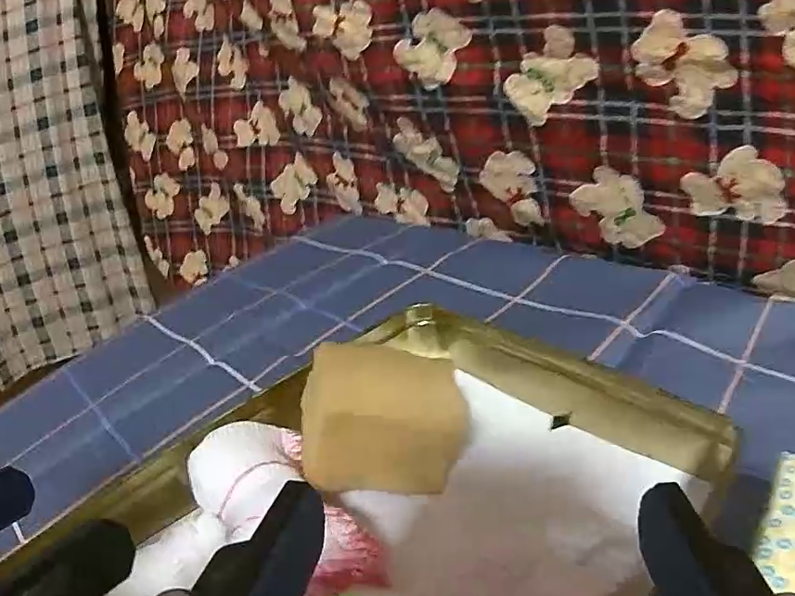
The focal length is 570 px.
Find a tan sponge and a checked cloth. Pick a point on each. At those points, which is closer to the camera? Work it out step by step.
Tan sponge: pixel (381, 412), depth: about 22.2 cm
Checked cloth: pixel (26, 223), depth: about 70.8 cm
Compare the depths: 22.2 < 70.8
Closer: tan sponge
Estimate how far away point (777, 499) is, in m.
0.183
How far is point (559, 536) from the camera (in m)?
0.234
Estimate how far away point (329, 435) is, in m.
0.220
